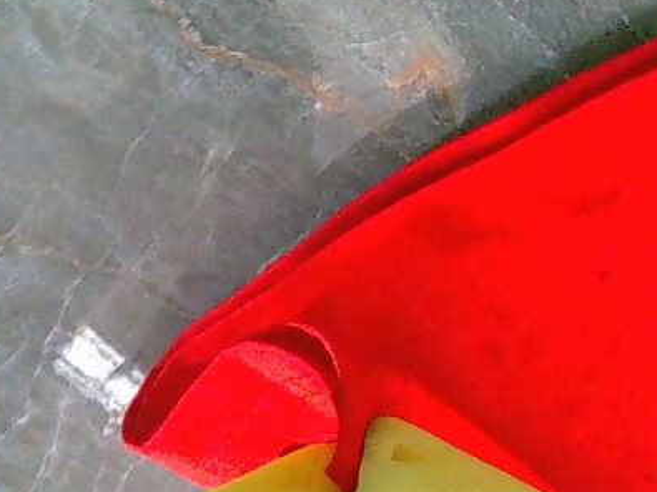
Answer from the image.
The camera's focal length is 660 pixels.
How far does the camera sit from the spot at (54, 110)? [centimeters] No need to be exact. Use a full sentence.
Judging by eye, the spot at (54, 110) is 13 centimeters from the camera.
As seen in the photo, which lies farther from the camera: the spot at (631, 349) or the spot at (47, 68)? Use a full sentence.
Checking the spot at (631, 349) against the spot at (47, 68), the farther from the camera turns out to be the spot at (631, 349).
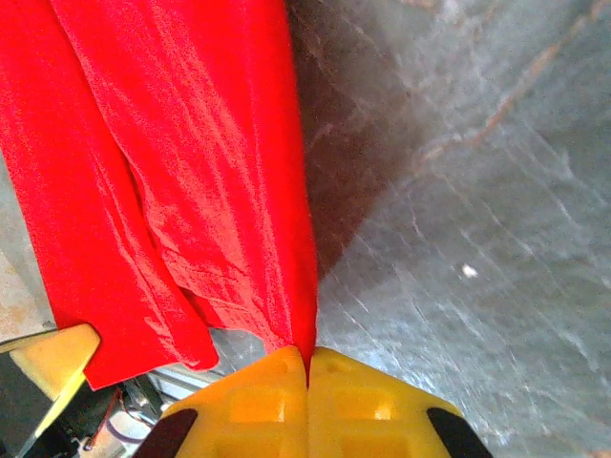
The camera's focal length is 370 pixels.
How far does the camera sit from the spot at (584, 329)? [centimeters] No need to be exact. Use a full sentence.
Judging by eye, the spot at (584, 329) is 9 centimeters from the camera.
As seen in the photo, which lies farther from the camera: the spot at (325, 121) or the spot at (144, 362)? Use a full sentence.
Checking the spot at (325, 121) against the spot at (144, 362), the farther from the camera turns out to be the spot at (144, 362).
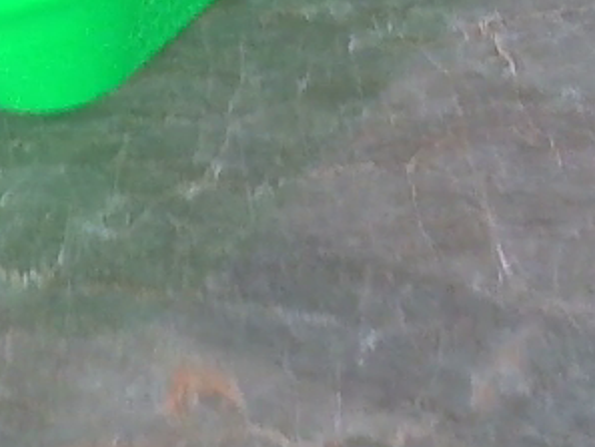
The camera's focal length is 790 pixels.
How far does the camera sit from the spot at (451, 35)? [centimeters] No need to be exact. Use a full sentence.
Judging by eye, the spot at (451, 35) is 25 centimeters from the camera.
